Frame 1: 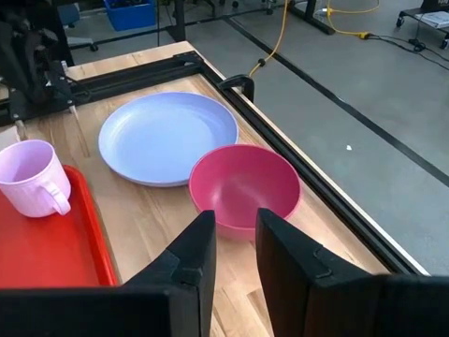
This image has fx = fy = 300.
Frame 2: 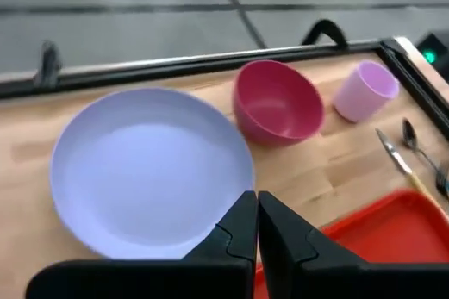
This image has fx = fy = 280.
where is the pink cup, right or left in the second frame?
Right
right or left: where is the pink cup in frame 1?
Left
